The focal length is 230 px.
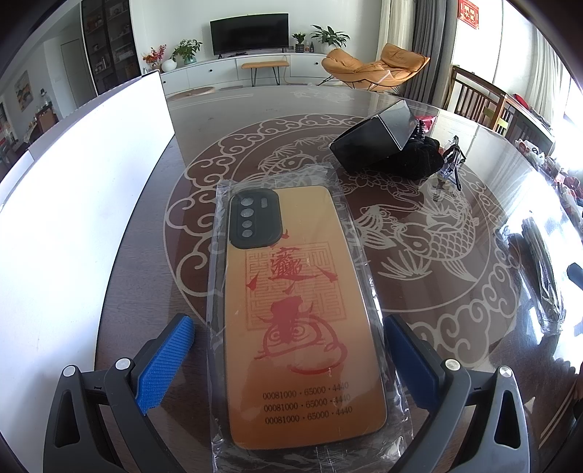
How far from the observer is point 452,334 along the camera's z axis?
103 mm

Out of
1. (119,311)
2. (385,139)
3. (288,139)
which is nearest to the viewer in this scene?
(119,311)

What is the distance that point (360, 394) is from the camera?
0.076 meters

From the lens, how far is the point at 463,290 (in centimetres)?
12.2

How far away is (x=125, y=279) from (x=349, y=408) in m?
0.157

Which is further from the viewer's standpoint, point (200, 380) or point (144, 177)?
point (144, 177)

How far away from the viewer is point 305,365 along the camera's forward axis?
86 mm

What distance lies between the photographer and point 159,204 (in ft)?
0.554

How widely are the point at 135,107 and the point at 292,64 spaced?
251.2 centimetres

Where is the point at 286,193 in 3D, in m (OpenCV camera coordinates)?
(-0.003, -0.031, 0.158)

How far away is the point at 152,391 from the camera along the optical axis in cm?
5.6

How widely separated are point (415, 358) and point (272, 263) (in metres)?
0.086

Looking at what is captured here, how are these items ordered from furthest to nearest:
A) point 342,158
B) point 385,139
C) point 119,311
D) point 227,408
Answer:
point 342,158 → point 385,139 → point 119,311 → point 227,408

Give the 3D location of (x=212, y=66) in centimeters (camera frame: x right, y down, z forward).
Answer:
(-85.0, -191.5, 186.4)

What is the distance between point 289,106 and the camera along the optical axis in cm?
30.8

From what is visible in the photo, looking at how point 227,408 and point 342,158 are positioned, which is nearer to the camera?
point 227,408

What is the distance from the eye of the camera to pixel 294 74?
2017mm

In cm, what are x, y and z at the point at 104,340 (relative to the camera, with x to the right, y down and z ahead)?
(-12.0, 6.4, 9.5)

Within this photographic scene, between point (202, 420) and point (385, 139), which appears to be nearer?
point (202, 420)

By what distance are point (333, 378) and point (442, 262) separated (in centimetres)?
11.5

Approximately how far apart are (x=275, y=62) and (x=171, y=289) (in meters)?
2.483

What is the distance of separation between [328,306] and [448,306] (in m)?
0.087

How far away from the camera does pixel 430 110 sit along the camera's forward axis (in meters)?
0.382
